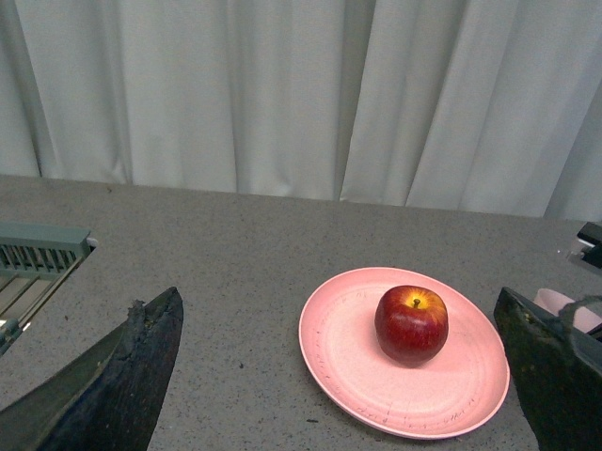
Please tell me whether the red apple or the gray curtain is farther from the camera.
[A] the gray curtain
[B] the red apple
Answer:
A
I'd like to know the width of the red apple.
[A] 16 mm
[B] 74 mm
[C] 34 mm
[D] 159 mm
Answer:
B
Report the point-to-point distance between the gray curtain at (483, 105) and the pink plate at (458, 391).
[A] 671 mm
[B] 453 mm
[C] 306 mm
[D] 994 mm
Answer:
B
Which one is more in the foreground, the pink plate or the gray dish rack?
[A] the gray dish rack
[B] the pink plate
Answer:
B
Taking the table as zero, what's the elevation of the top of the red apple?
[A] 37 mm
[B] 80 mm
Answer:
B
